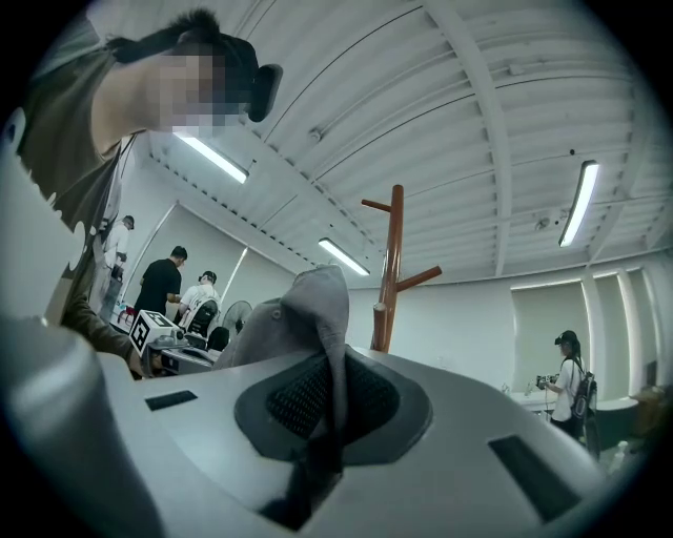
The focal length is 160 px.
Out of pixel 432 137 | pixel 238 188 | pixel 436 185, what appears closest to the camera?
pixel 432 137

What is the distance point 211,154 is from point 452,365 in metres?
4.528

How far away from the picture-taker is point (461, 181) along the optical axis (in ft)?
4.175

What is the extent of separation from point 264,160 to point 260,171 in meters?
0.333

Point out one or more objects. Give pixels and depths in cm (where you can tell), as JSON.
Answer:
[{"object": "coat stand", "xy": [391, 274], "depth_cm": 30.4}, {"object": "strap", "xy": [334, 346]}]

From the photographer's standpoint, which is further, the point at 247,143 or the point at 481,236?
the point at 481,236

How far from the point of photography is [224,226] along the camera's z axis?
2.777m

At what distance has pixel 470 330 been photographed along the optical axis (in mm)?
2193

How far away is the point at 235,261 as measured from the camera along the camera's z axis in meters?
3.086

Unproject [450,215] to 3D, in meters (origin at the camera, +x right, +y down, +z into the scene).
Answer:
(1.420, -0.651, 1.702)

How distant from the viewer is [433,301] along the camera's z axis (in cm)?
288.1

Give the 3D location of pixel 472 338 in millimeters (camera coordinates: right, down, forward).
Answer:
(2317, 1225, 2106)

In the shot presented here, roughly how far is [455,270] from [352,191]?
249.6cm

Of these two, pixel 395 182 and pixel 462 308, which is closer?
pixel 395 182

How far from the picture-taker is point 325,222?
8.254ft

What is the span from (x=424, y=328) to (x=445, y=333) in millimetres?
412

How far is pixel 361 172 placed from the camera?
1.568 meters

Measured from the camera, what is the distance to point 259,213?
2.708 metres
